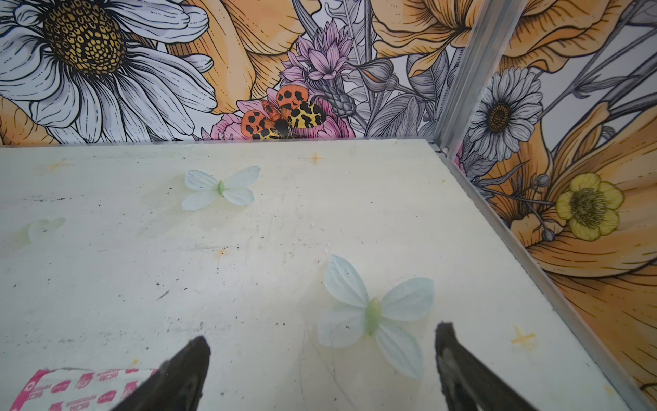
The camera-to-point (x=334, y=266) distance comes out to 9.0in.
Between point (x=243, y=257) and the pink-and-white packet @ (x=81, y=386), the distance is 5.4in.
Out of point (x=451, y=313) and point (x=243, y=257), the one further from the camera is point (x=243, y=257).
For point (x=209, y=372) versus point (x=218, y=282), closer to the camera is point (x=209, y=372).
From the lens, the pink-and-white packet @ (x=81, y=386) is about 6.3in away.
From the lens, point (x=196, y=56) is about 13.1in away.
